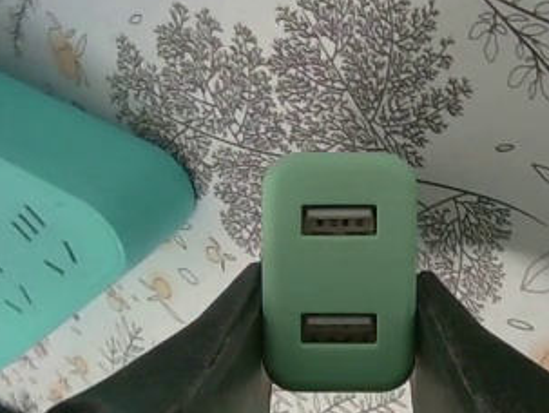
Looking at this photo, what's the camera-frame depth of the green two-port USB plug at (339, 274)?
Close to 11.7 cm.
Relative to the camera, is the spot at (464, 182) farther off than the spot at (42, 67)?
no
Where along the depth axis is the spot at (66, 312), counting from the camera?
I'd say 23.3 cm.
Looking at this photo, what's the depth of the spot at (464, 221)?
It's 15.5 cm away.
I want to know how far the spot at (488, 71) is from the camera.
Around 13.8 cm.
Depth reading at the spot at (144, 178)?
Roughly 20.1 cm.
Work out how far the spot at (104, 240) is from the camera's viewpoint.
The spot at (104, 240) sits about 19.6 cm away.
